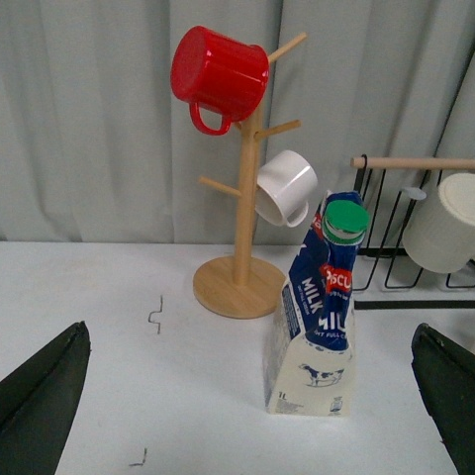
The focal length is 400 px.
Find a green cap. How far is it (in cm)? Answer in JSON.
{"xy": [344, 223], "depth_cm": 26.5}
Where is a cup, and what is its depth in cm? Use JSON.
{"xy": [220, 74], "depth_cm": 34.0}
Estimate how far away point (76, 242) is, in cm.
61.9
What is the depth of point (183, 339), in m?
0.45
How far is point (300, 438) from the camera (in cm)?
34.9
